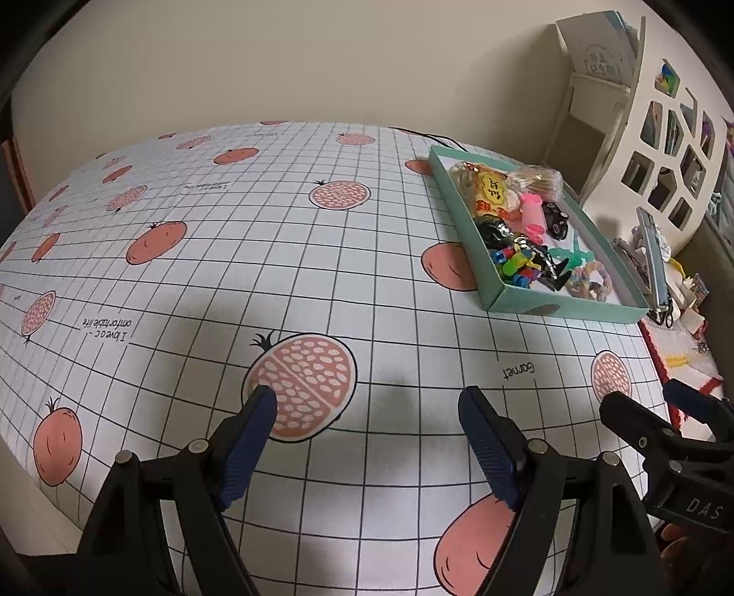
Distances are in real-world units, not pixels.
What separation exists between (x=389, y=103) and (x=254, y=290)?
1.833ft

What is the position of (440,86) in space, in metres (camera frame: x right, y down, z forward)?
(0.163, -0.498, 0.447)

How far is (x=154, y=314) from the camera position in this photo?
16.6cm

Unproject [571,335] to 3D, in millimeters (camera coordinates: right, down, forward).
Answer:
(180, 18, 199)

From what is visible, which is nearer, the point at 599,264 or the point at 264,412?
the point at 264,412

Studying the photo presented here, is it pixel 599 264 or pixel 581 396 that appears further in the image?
pixel 599 264

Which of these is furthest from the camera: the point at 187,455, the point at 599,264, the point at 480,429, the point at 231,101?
the point at 231,101

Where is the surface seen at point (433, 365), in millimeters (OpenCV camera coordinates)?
(42, 31, 169)

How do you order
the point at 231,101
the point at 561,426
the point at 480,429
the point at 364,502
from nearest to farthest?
1. the point at 480,429
2. the point at 364,502
3. the point at 561,426
4. the point at 231,101

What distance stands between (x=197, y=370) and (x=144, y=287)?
0.103 metres

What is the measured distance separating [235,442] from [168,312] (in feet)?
0.488

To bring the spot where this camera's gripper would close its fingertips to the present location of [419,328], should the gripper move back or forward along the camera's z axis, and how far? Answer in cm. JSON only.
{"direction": "forward", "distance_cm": 5.5}

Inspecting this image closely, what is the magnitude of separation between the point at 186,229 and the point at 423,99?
55.4 centimetres

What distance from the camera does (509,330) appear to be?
0.634ft

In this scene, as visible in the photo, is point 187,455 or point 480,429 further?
point 480,429

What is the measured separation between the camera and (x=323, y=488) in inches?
4.64

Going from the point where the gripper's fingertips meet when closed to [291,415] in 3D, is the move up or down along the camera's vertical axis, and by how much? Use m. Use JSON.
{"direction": "down", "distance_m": 0.019}

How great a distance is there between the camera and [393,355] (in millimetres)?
171

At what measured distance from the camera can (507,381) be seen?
16.7 centimetres

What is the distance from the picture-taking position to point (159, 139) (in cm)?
44.1

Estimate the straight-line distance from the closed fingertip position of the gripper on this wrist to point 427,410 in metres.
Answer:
0.044

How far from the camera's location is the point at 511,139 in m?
0.515

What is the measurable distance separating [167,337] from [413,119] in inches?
24.89

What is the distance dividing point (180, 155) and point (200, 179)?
0.166 metres

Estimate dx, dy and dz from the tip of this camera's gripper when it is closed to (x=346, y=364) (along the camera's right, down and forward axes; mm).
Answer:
(-11, -6, 32)

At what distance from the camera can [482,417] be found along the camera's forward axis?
0.281 feet

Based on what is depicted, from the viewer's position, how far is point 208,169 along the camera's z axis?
31.6cm
